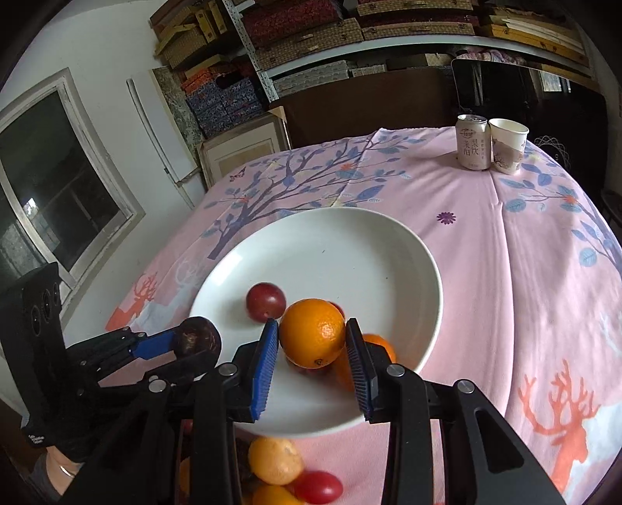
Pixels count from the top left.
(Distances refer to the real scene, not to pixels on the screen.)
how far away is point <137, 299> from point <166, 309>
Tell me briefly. Estimated: 11.9 centimetres.
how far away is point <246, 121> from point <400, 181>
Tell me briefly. Estimated: 121.7 centimetres.
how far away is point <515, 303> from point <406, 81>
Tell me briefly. Estimated: 108.1 centimetres.
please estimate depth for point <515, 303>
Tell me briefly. Roughly 16.1 centimetres.
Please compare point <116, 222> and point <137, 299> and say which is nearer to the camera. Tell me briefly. Point <137, 299> is nearer the lens.
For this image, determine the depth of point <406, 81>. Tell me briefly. Estimated at 77.8 centimetres.
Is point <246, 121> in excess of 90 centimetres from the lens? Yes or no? yes
